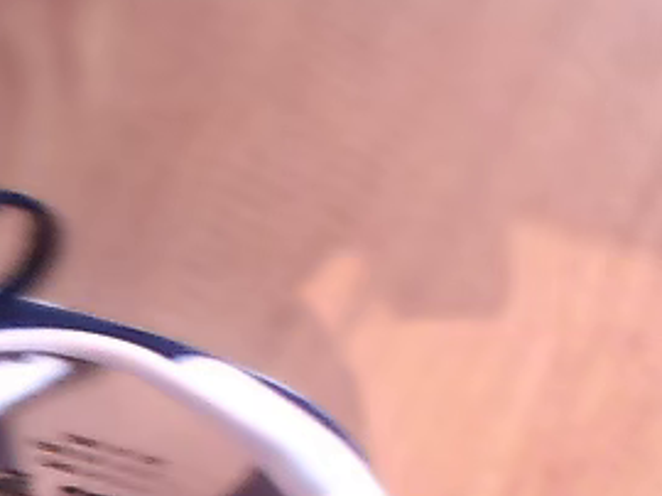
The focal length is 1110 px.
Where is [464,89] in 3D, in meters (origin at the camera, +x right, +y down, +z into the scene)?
(0.038, -0.045, 0.330)

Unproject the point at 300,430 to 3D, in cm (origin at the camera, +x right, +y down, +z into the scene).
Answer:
(-0.7, 3.9, 23.6)

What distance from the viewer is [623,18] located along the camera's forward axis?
0.338 meters

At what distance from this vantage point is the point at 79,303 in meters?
0.309

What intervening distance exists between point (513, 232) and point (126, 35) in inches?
4.88

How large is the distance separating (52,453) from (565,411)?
142mm

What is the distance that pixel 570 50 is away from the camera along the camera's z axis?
1.098ft

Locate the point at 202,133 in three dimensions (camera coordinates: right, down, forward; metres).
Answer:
(-0.037, -0.032, 0.322)

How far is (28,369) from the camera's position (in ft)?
0.768

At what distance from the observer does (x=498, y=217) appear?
1.059 ft

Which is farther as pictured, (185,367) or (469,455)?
(469,455)

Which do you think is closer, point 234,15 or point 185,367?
point 185,367

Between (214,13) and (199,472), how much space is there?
0.132 m

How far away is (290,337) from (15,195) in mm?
87

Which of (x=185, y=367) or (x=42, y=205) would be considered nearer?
(x=185, y=367)

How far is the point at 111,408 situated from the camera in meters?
0.303

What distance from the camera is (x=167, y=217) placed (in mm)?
316

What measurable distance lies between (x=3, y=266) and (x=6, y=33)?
0.067 meters

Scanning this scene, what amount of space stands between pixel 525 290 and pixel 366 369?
0.051 metres

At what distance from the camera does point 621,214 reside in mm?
325

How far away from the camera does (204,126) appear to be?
32.3 cm
